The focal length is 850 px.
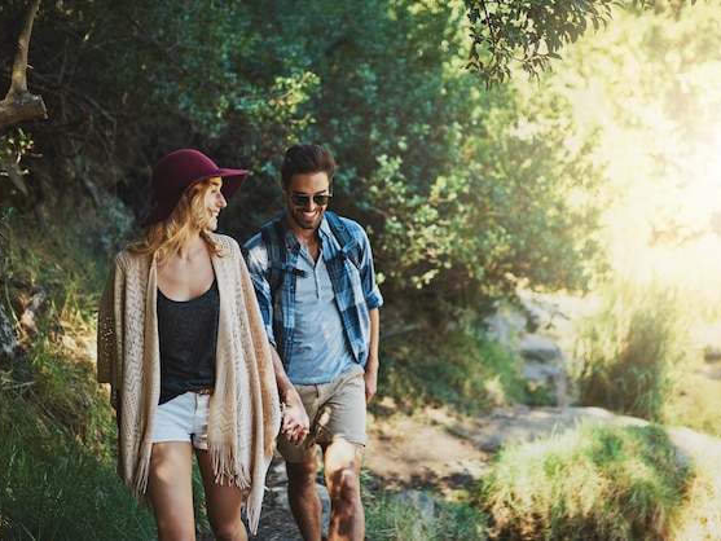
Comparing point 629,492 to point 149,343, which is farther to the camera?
point 629,492

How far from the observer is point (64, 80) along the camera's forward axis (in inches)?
254

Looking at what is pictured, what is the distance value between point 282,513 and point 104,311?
96.7 inches

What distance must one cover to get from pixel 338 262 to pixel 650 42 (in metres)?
14.1

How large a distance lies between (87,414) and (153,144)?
3.20 m

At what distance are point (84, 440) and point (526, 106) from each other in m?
5.10

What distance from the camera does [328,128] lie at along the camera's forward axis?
7.33m

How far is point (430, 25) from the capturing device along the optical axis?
7.76m

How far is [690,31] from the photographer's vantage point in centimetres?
1562

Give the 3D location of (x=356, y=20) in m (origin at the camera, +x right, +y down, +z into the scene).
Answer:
(-0.03, -2.27, 7.68)

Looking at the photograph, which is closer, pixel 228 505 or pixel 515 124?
pixel 228 505

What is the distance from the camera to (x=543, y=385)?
1034 cm

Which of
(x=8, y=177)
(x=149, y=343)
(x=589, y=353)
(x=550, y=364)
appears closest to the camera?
(x=149, y=343)

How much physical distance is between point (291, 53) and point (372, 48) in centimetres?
115

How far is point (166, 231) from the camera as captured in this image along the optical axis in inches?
113

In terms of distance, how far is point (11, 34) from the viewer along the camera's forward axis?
576 cm

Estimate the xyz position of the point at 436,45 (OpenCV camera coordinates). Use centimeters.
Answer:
(70, -207, 780)

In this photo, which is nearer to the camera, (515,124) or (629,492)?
(629,492)

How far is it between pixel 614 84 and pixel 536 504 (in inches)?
449

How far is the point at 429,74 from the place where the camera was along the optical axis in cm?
770

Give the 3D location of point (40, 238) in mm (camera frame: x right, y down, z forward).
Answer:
(-2297, -228, 6143)

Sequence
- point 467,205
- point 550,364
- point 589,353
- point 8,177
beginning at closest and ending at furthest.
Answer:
point 8,177, point 467,205, point 589,353, point 550,364

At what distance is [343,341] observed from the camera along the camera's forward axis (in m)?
3.60
